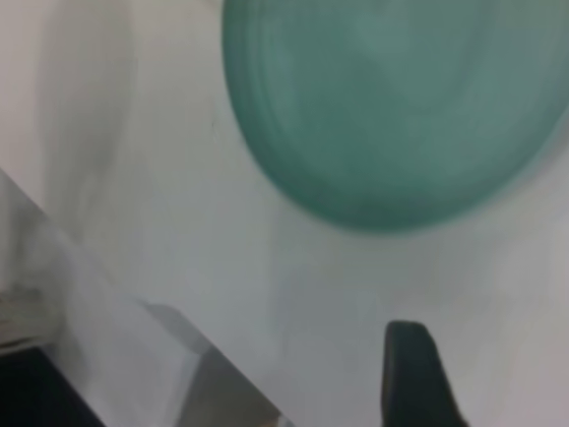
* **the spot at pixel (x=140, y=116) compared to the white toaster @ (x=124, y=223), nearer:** Not in frame
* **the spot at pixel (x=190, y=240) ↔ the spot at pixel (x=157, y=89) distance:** 11 centimetres
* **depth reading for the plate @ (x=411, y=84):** 32 centimetres
